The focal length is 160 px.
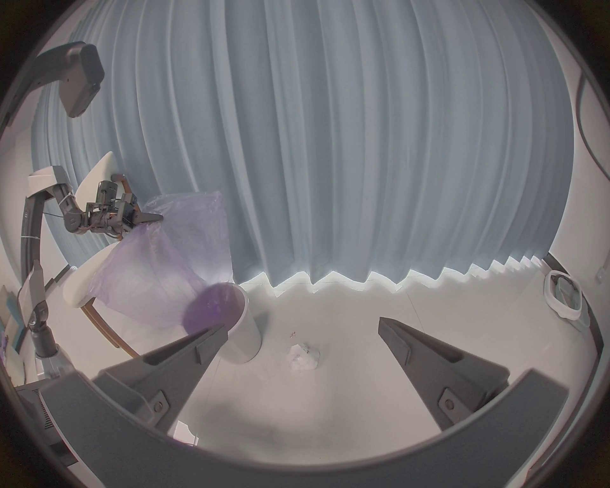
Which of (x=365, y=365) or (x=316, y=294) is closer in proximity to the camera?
(x=365, y=365)

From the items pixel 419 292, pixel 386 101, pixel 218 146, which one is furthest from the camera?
pixel 419 292

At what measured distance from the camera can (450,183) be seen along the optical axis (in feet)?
1.514

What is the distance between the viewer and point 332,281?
2.577 feet

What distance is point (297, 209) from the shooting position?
1.992 ft

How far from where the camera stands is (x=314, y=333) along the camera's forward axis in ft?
1.861

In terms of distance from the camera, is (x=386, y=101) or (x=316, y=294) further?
(x=316, y=294)

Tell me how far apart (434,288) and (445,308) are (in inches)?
4.74

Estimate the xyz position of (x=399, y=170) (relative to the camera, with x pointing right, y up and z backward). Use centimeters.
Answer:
(31.2, 24.2, -46.7)

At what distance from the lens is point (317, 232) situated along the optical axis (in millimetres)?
646

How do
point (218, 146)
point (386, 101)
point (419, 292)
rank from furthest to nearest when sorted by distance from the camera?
point (419, 292), point (218, 146), point (386, 101)

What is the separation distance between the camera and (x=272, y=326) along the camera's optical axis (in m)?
0.630

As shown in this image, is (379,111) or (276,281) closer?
(379,111)

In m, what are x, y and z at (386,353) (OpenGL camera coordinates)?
(0.281, -0.374, -0.468)

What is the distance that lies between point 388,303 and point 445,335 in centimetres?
28.0

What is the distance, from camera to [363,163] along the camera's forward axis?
1.556 ft

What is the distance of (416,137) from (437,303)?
0.678m

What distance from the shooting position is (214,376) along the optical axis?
17.22 inches

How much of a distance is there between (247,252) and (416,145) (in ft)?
2.617

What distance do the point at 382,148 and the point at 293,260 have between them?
594mm

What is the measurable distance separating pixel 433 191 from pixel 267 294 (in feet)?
2.681

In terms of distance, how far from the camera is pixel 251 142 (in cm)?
48.0

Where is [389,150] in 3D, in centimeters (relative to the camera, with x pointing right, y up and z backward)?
(26.7, 29.3, -43.8)
